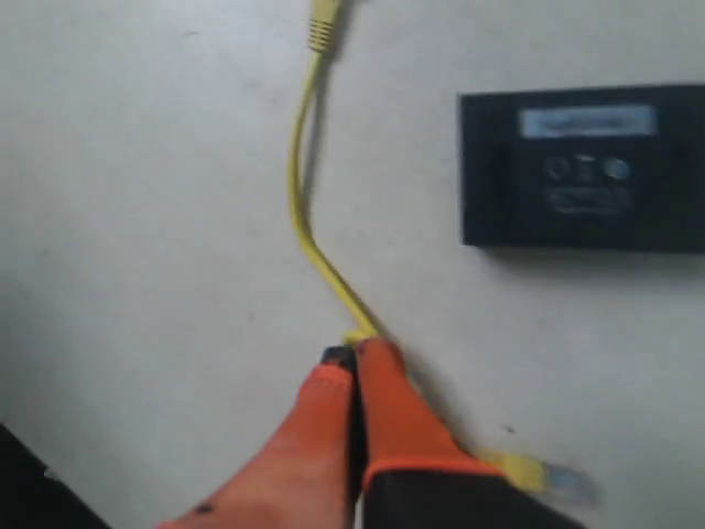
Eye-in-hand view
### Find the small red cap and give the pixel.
Not in view.

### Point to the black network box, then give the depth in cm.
(584, 165), 18cm

